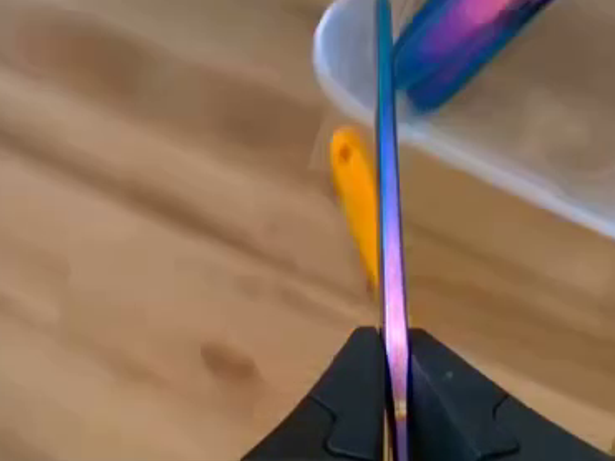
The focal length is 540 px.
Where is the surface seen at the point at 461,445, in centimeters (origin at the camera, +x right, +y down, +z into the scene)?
(1.8, 2.5, 6.1)

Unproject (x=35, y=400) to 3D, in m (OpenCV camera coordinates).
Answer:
(-0.175, 0.110, 0.352)

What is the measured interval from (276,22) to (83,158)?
0.132m

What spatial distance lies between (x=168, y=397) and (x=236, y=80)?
0.618 ft

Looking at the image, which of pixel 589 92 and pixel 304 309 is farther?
pixel 304 309

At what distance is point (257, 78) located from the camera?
0.274m

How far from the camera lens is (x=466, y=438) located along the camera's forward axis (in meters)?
0.061

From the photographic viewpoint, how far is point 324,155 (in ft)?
0.891

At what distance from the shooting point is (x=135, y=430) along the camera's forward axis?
336 mm

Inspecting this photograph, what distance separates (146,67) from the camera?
0.289 metres

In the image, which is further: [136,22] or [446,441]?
[136,22]

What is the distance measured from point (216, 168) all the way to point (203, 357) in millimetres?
110

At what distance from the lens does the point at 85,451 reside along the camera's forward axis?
0.350 metres

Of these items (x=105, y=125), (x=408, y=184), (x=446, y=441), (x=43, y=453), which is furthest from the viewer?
(x=43, y=453)

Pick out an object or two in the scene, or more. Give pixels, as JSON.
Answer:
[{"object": "thin purple-blue utensil", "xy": [383, 156]}, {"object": "clear tub", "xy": [582, 108]}]

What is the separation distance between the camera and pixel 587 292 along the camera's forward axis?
0.813 feet

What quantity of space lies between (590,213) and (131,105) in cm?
23.9

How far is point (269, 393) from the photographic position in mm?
305
